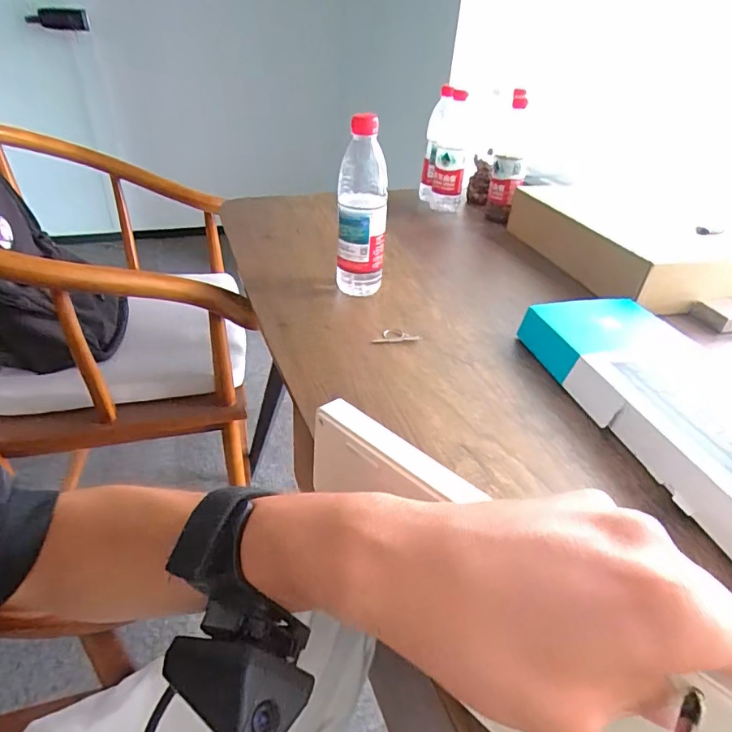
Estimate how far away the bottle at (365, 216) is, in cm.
64.0
